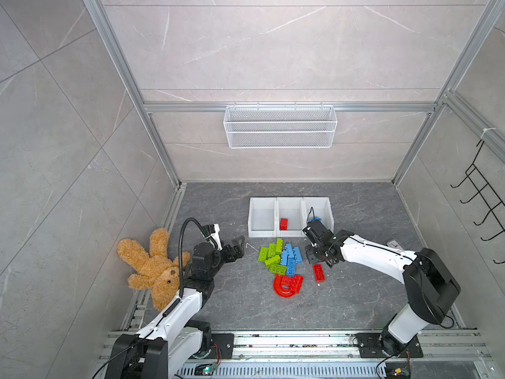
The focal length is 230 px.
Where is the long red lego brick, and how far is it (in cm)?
(318, 272), 90.2 cm
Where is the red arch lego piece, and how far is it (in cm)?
(280, 290), 86.3 cm
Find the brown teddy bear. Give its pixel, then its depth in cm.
(157, 273), 82.5 cm
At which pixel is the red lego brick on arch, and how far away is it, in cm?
(295, 282), 86.1 cm
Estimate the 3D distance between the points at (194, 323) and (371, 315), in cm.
59.4
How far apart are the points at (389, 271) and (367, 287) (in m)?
0.404
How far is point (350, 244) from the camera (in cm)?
60.3
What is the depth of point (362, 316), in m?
0.816
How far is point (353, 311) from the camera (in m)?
0.822
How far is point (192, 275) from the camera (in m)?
0.668
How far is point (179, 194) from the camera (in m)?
1.208
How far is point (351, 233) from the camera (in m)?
0.646
